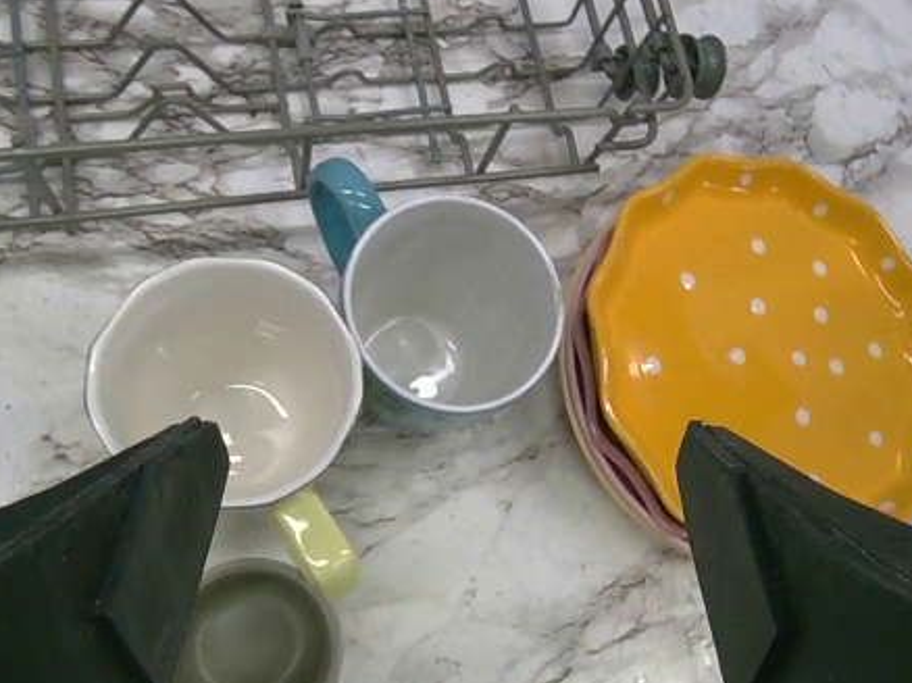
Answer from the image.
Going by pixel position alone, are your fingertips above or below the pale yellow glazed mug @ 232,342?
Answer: The fingertips appear below the pale yellow glazed mug @ 232,342 in the frame.
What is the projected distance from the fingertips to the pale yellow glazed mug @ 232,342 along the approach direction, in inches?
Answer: Approximately 4.7 in.
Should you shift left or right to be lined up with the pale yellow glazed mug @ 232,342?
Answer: Left, judging by the image.
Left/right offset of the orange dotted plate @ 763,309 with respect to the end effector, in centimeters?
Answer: I'd say 14.1 cm to the right.
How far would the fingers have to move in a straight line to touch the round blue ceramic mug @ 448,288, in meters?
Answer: It measures 0.214 m.
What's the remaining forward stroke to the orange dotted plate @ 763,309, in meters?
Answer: Close to 0.183 m.
